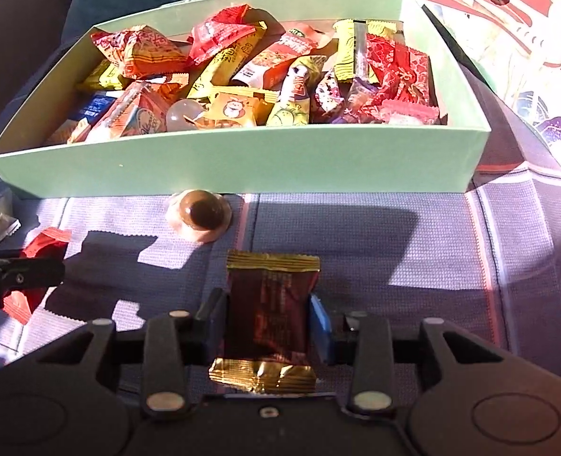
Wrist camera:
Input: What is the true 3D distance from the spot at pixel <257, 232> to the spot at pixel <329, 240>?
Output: 4.5 centimeters
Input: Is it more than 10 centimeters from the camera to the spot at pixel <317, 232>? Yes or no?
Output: yes
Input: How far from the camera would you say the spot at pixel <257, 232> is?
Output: 21.9 centimeters
